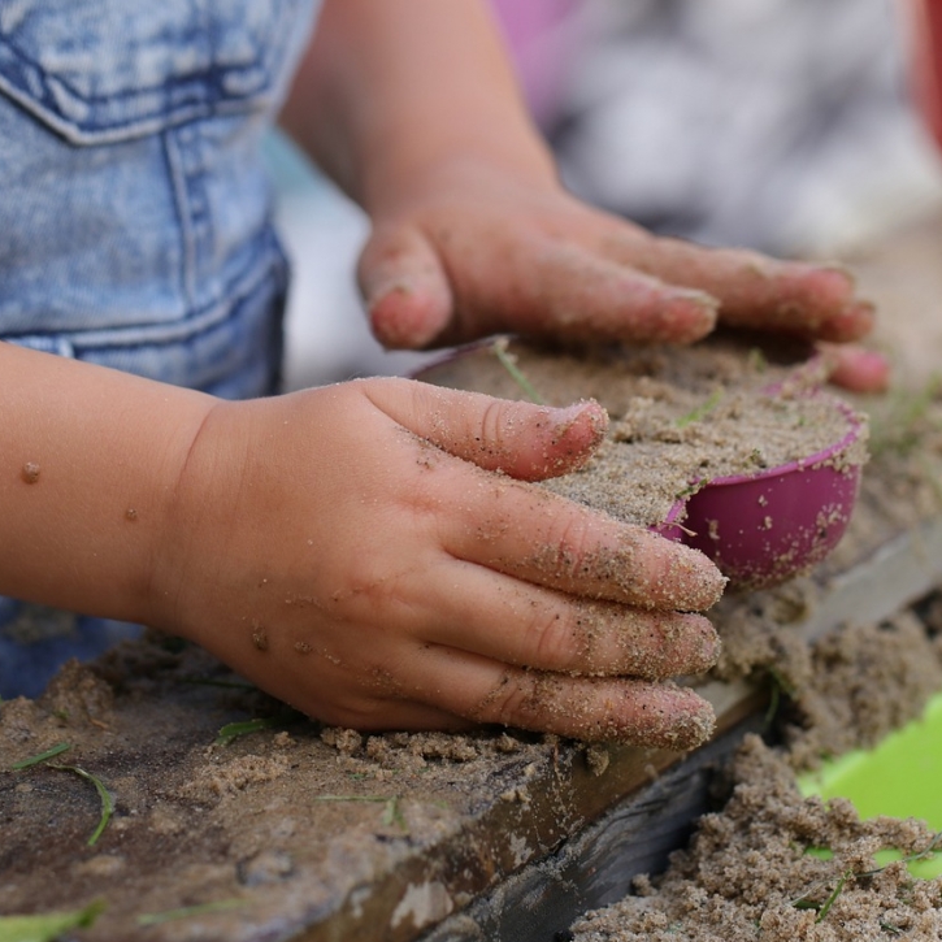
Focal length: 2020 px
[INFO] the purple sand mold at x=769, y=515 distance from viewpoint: 15.0 inches
